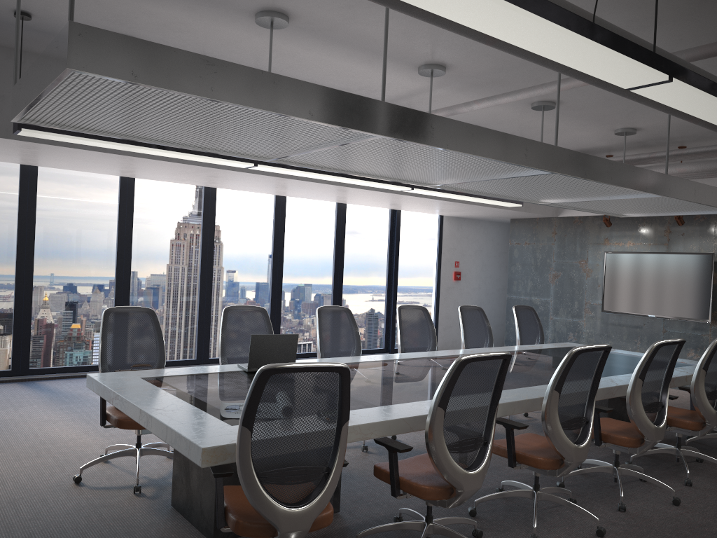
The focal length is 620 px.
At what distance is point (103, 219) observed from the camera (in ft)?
26.0

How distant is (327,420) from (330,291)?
24.4 feet

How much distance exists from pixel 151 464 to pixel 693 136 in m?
7.16

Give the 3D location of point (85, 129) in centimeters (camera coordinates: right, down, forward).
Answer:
(-167, -85, 380)

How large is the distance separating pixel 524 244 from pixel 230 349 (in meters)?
7.22

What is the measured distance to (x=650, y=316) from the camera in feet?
29.8

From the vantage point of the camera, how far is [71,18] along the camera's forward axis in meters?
2.50

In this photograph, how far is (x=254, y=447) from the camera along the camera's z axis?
8.55 ft

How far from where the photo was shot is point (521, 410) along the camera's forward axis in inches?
156

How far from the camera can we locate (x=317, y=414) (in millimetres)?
2678

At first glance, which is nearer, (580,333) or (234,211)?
(234,211)

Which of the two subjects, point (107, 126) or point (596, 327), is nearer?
point (107, 126)

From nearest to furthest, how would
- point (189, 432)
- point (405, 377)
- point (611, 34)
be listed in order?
1. point (611, 34)
2. point (189, 432)
3. point (405, 377)

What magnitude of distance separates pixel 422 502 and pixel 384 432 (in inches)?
45.3

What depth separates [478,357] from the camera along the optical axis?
3001 millimetres

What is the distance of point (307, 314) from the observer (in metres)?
9.87

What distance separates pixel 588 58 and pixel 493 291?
10121 mm

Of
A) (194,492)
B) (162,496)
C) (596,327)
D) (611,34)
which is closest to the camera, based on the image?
(611,34)

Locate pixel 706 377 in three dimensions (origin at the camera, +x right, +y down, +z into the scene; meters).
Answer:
(2.77, 0.87, 4.95)

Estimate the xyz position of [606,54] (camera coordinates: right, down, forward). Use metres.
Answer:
(0.99, -0.86, 2.48)

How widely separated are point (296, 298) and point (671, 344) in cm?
635

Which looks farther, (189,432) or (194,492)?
(194,492)

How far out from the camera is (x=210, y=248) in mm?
8818
